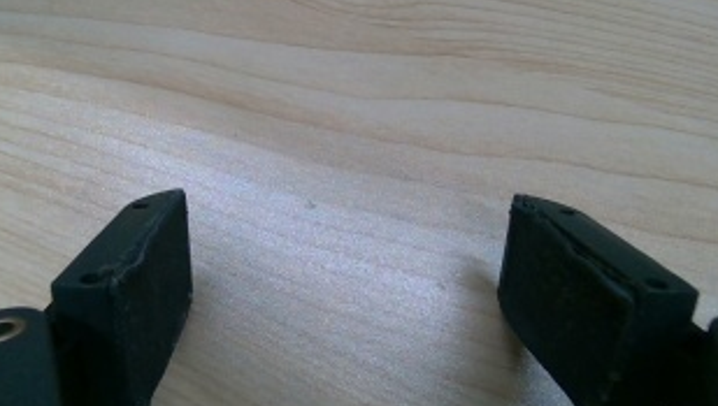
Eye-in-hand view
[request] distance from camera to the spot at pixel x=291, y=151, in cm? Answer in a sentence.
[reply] From the lens, the spot at pixel x=291, y=151 is about 12.1 cm away.
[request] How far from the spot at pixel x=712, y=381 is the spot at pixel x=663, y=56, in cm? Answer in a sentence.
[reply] The distance of the spot at pixel x=663, y=56 from the spot at pixel x=712, y=381 is about 11.5 cm.
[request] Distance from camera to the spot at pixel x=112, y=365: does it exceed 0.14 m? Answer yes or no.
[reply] no
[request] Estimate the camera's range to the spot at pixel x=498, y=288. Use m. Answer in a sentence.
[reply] In camera coordinates, the spot at pixel x=498, y=288 has a depth of 0.107 m.
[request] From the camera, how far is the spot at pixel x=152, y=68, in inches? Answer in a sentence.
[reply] In camera coordinates, the spot at pixel x=152, y=68 has a depth of 5.1 in.
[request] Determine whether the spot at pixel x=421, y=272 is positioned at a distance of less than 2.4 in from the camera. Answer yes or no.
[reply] no
